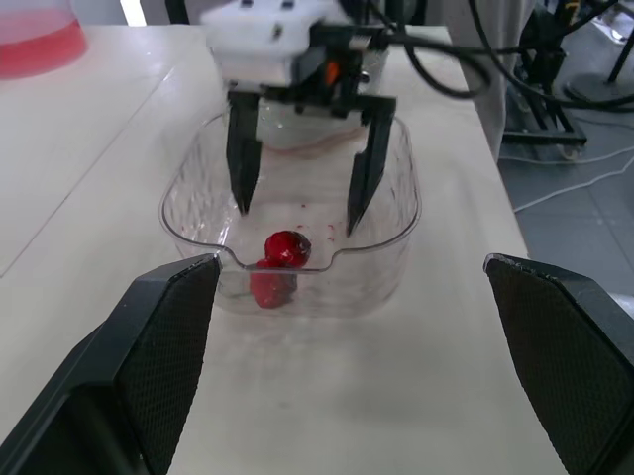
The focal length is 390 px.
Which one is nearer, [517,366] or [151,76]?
[517,366]

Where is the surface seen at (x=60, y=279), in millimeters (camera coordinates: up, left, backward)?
(-32, 192, -285)

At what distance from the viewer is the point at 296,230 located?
0.30 metres

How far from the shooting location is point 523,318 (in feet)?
0.27

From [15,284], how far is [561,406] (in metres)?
0.34

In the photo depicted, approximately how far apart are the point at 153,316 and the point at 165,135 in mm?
401

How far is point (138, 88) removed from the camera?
1.650ft

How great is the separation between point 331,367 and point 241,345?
2.26 inches

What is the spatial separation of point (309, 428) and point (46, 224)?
28.4cm

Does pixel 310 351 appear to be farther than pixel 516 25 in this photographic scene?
No

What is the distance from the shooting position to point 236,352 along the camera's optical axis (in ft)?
0.78

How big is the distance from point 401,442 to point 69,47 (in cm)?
66.7

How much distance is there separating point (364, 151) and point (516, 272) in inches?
6.91

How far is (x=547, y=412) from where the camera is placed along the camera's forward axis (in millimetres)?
74

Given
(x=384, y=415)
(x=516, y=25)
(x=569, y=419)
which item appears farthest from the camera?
(x=516, y=25)

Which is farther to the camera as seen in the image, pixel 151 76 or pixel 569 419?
pixel 151 76

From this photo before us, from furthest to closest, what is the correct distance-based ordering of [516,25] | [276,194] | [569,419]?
1. [516,25]
2. [276,194]
3. [569,419]

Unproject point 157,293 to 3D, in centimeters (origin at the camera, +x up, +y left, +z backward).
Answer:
(-1.0, 2.9, -6.9)

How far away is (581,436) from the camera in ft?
0.21

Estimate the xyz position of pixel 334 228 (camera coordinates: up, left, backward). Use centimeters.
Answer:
(0.7, -1.1, -30.1)

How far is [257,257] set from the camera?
283 mm

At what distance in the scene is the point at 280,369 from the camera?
0.751 feet

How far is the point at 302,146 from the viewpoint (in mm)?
377
